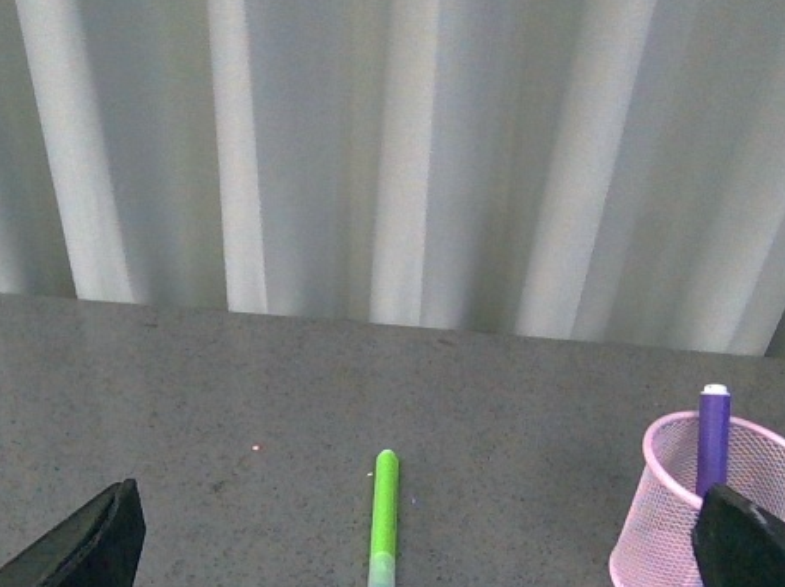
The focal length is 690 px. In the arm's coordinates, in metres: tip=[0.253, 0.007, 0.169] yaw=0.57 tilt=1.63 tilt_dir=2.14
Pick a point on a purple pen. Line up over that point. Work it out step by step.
Purple pen: at (715, 407)
Spot straight below the gripper: below the image
Offset right in the image ≈ 0.198 m
Offset up in the image ≈ 0.245 m
Image right, in the arm's axes = (cos(yaw), sin(yaw)) = (cos(0.57), sin(0.57)) = (0.842, 0.540)
Image up, in the arm's axes = (-sin(yaw), cos(yaw)) = (-0.540, 0.842)
Move = offset right × image right + offset up × image up = 0.198 × (0.842, 0.540) + 0.245 × (-0.540, 0.842) = (0.034, 0.313) m
Goal = tip + move = (0.253, 0.007) + (0.034, 0.313) = (0.287, 0.320) m
Length of the move = √(0.034² + 0.313²) = 0.315 m
Lined up before moving (within 0.02 m)? 0.315 ≥ 0.02, so no
